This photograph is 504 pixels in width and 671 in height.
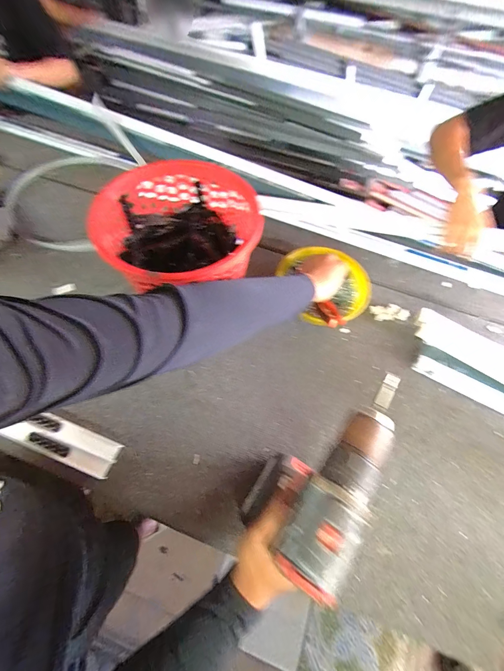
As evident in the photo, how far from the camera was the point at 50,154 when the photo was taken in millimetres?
934

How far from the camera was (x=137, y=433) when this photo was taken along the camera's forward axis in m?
0.542

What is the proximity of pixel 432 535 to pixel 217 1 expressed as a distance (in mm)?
2125

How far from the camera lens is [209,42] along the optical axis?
64.44 inches

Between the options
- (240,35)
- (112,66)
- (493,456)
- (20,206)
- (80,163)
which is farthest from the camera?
(240,35)

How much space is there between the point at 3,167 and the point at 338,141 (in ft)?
4.627

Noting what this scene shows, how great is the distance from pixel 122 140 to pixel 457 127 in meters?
0.923

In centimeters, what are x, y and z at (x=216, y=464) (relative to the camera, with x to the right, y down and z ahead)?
(-6.4, 23.4, 52.7)

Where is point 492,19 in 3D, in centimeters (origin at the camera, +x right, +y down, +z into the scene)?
(111.6, -146.8, 135.0)

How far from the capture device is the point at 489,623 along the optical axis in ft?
1.458

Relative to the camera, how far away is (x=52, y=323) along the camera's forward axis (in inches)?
8.98

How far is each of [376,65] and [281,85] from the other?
1.854ft

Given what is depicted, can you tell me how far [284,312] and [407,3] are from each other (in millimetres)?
1844

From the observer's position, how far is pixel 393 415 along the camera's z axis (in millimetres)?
580

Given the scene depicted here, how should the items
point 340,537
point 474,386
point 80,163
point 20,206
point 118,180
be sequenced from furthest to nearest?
1. point 80,163
2. point 20,206
3. point 474,386
4. point 118,180
5. point 340,537

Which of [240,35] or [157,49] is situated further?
[240,35]

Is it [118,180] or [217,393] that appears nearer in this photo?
[118,180]

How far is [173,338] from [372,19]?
6.687 feet

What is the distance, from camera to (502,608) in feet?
1.496

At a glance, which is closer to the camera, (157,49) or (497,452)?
(497,452)

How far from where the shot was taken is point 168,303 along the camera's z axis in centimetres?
30.7

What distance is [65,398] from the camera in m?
0.261

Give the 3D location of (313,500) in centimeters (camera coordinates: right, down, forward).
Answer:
(5.2, 13.8, 24.4)
